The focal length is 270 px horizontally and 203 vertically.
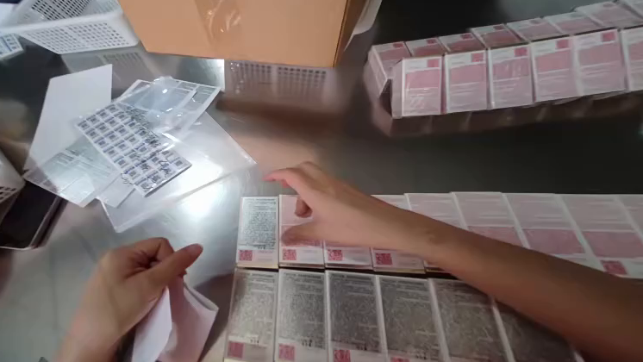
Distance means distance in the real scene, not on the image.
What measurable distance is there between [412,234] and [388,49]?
388 millimetres

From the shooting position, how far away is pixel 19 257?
37.1cm

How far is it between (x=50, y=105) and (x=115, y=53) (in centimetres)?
23.9

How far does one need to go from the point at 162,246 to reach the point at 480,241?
0.26 meters

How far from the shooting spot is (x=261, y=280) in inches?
11.48

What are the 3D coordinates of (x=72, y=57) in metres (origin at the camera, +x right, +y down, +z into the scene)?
(-0.632, -0.423, 0.523)

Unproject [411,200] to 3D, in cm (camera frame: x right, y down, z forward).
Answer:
(9.4, 2.7, 34.5)

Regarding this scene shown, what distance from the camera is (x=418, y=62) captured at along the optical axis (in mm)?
382

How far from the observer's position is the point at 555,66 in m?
0.41

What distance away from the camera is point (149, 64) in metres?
0.56

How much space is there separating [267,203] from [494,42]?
45.9 centimetres

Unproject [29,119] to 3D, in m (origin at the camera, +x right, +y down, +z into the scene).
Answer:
(-0.784, -0.216, 0.542)

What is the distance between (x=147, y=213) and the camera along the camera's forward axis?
1.159ft

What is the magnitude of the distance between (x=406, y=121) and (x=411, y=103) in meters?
0.06

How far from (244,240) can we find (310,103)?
0.40 meters

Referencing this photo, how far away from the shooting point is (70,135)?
15.62 inches

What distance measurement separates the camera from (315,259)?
12.08 inches

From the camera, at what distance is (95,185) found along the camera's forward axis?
0.36 m
